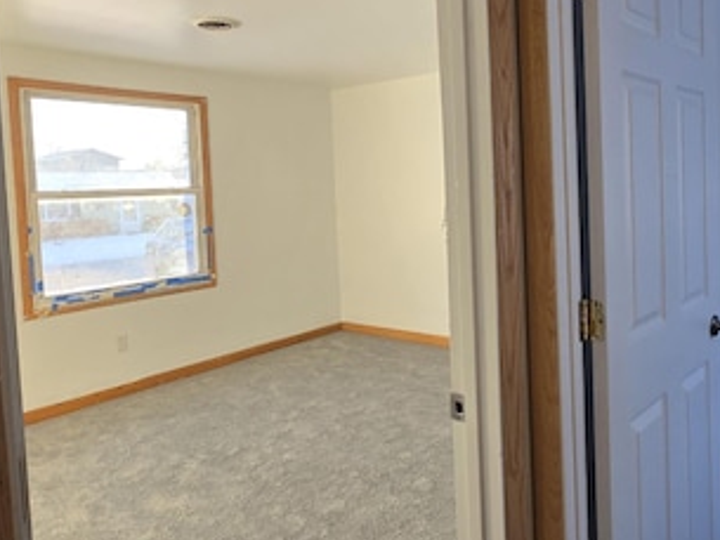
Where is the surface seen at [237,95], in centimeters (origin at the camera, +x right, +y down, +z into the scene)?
(-90, -141, 489)

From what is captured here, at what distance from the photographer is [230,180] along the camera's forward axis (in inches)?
194

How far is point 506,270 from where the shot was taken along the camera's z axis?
1132 mm

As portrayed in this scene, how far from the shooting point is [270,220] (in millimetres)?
5222

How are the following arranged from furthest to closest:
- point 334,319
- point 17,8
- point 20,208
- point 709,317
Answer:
point 334,319, point 20,208, point 17,8, point 709,317

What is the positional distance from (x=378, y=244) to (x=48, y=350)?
2.52 metres

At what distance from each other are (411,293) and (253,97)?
2.10 meters

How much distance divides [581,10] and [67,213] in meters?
3.83

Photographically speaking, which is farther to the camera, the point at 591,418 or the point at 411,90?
the point at 411,90

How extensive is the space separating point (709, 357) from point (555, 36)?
1.11 m

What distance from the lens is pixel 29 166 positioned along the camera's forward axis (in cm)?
401

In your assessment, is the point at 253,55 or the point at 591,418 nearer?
the point at 591,418

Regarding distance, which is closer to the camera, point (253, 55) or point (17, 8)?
point (17, 8)

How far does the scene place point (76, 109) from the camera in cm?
421

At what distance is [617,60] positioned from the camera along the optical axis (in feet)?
3.82

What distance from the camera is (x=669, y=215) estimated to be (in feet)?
4.52

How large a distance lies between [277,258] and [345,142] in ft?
4.02

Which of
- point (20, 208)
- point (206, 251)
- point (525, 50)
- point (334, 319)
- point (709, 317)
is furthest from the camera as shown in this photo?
point (334, 319)

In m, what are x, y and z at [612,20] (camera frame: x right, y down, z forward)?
(0.54, -0.54, 1.15)

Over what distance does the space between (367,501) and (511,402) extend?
1.74 m

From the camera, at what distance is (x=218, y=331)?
496 cm

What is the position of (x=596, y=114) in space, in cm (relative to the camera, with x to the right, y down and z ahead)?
(50, -33, 114)

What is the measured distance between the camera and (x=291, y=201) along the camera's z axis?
211 inches
